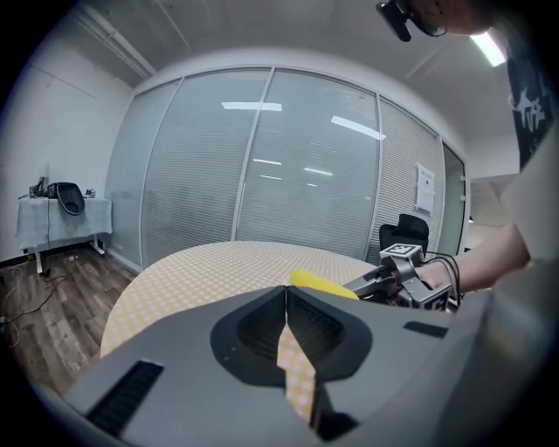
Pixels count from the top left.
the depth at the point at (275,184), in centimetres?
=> 95.8 centimetres or so.
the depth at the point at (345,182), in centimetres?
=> 95.2 centimetres or so.
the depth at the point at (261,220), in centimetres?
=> 98.0 centimetres or so.
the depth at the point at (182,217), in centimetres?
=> 97.2 centimetres or so.
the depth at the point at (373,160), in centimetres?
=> 93.2 centimetres or so.
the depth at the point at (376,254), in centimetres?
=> 98.5 centimetres or so.
